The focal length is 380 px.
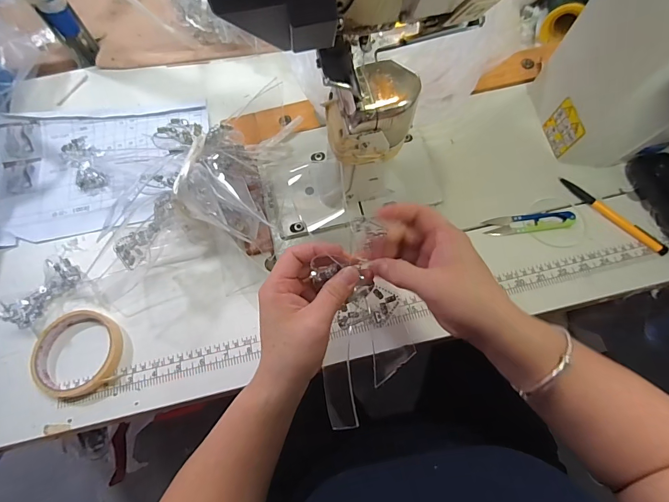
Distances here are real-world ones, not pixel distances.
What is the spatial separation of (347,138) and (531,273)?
267mm

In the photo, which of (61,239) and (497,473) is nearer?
(497,473)

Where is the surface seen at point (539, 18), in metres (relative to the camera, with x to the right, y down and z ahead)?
(0.303, -0.344, 0.568)

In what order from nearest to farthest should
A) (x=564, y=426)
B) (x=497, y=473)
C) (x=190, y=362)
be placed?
(x=497, y=473) < (x=564, y=426) < (x=190, y=362)

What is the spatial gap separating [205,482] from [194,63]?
21.93 inches

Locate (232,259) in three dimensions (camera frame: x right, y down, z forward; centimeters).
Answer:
(-12.1, 1.0, 45.5)

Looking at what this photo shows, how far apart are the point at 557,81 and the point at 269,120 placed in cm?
34.9

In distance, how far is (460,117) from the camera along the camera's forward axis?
481 millimetres

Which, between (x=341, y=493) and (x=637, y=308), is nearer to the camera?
(x=341, y=493)

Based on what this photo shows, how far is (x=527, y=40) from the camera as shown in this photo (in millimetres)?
574

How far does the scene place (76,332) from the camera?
0.435m

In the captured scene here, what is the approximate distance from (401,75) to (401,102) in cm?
2.3

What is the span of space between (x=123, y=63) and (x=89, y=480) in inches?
39.89

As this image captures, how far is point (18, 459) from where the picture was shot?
95.8 cm

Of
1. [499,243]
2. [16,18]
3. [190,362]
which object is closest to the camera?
[190,362]

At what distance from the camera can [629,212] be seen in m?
0.470

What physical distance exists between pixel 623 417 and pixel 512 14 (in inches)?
16.99

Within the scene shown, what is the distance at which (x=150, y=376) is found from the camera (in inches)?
16.01

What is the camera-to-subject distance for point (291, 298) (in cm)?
30.6

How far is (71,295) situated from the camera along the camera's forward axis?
450 millimetres

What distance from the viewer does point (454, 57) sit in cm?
46.1

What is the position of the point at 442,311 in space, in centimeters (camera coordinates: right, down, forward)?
(8.0, 4.5, 28.5)

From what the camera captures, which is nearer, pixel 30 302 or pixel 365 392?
pixel 30 302
